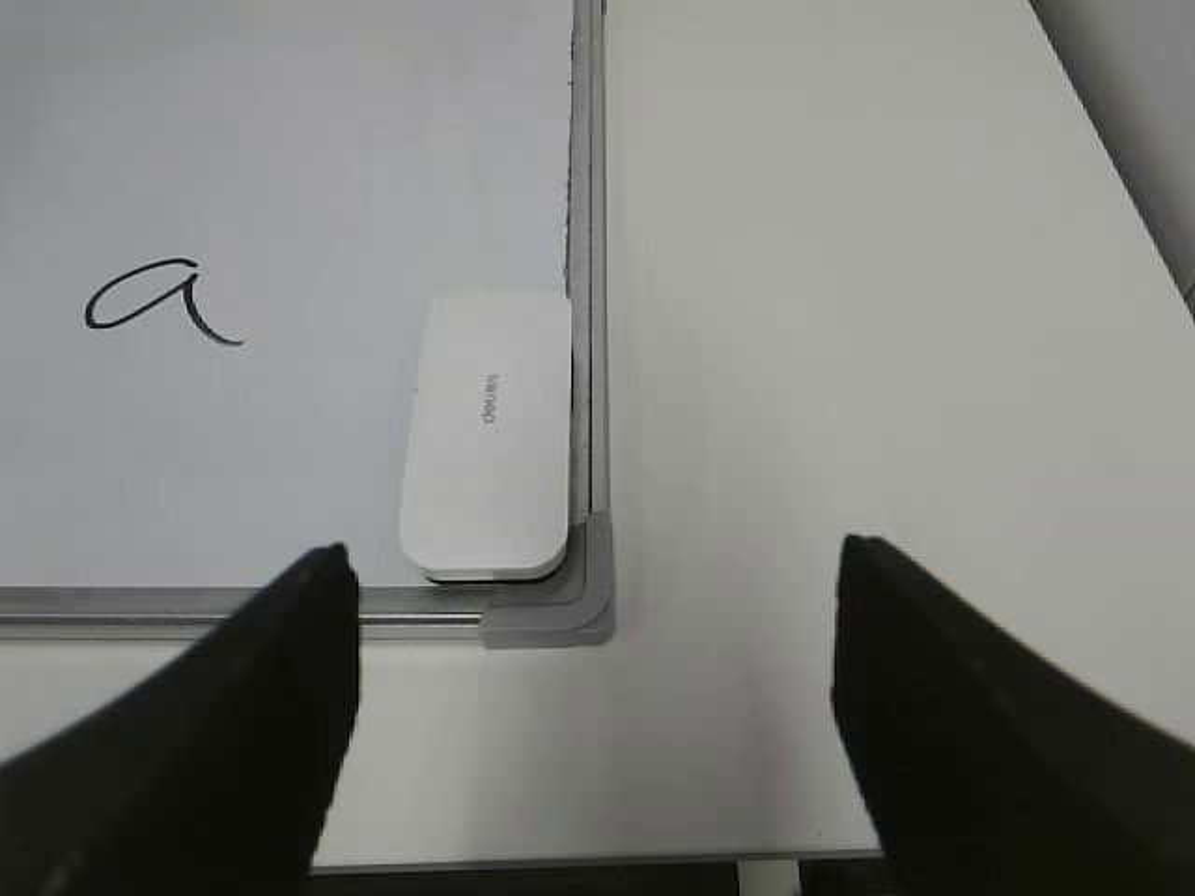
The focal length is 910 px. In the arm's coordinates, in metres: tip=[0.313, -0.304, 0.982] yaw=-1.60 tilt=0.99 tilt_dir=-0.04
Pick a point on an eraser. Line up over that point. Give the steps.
Eraser: at (490, 432)
Spot straight below the gripper: (574, 827)
Offset right in the image ≈ -0.032 m
Offset up in the image ≈ 0.136 m
Image right, in the arm's axes = (cos(yaw), sin(yaw)) = (cos(-1.60), sin(-1.60)) = (-0.029, -1.000)
Image up, in the arm's axes = (-sin(yaw), cos(yaw)) = (1.000, -0.029)
Move = offset right × image right + offset up × image up = -0.032 × (-0.029, -1.000) + 0.136 × (1.000, -0.029) = (0.137, 0.028) m
Goal = tip + move = (0.313, -0.304) + (0.137, 0.028) = (0.450, -0.276) m
Distance to move = √(0.137² + 0.028²) = 0.140 m
Lined up before the move (within 0.02 m)? 0.140 ≥ 0.02, so no
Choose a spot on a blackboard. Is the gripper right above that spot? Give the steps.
Blackboard: at (281, 168)
Spot straight below the gripper: (574, 827)
Offset right in the image ≈ -0.147 m
Offset up in the image ≈ 0.311 m
Image right, in the arm's axes = (cos(yaw), sin(yaw)) = (cos(-1.60), sin(-1.60)) = (-0.029, -1.000)
Image up, in the arm's axes = (-sin(yaw), cos(yaw)) = (1.000, -0.029)
Move = offset right × image right + offset up × image up = -0.147 × (-0.029, -1.000) + 0.311 × (1.000, -0.029) = (0.315, 0.138) m
Goal = tip + move = (0.313, -0.304) + (0.315, 0.138) = (0.628, -0.166) m
Distance to move = √(0.315² + 0.138²) = 0.344 m
Lined up (within 0.02 m)? 0.344 ≥ 0.02, so no
